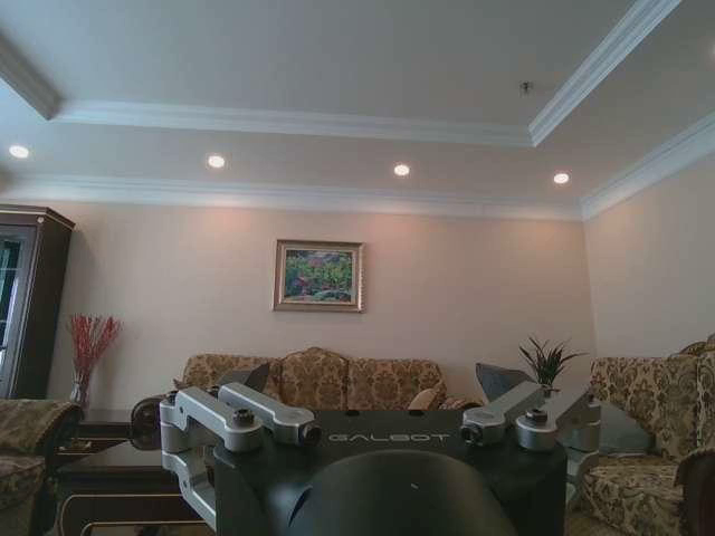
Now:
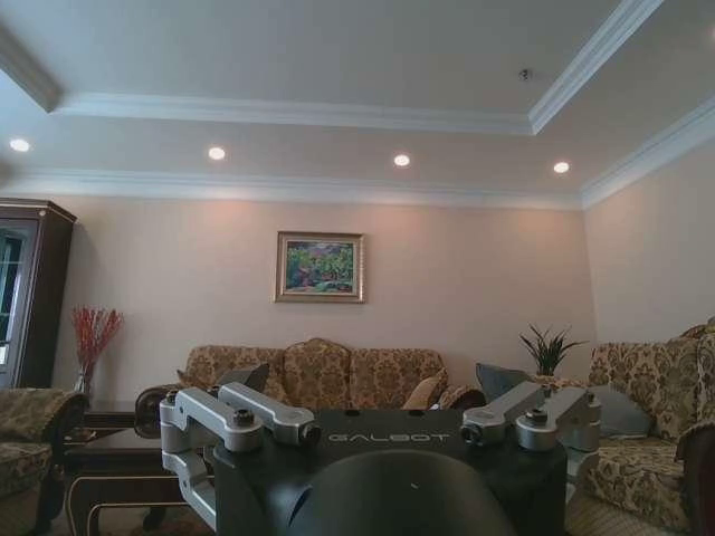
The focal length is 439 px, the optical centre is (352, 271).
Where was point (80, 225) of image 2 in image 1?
[79, 231]
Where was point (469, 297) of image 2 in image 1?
[468, 307]
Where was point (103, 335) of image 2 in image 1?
[100, 343]
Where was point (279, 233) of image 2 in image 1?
[278, 242]
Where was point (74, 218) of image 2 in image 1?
[72, 224]
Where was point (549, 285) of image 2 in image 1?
[548, 296]
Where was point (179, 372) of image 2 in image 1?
[175, 381]
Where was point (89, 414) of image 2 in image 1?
[85, 424]
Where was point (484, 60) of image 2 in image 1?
[484, 73]
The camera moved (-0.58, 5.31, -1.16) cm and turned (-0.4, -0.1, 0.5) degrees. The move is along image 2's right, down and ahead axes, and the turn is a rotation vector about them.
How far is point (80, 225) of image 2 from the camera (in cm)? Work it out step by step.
Match in image 1: (79, 231)
Lens distortion: small
Without the rotation = (79, 231) rotated by (0.4, 0.1, -0.5) degrees = (80, 230)
Parallax in y = 230 - 225 = 5 px, too small to triangulate
Estimated depth ≈ 390.4 cm
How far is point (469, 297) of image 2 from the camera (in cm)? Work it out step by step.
Match in image 1: (468, 307)
Lens distortion: small
Without the rotation = (468, 307) rotated by (0.4, 0.1, -0.5) degrees = (469, 303)
Parallax in y = 303 - 297 = 6 px, too small to triangulate
Estimated depth ≈ 406.3 cm
